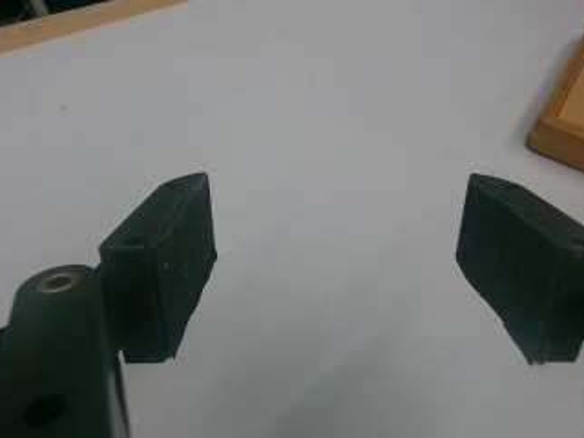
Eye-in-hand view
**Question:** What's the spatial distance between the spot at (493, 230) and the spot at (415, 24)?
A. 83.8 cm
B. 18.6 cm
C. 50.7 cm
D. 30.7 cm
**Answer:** D.

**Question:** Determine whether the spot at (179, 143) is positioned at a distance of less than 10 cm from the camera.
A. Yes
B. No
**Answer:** B.

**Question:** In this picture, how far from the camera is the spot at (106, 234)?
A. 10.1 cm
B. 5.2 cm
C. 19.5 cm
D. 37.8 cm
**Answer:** C.

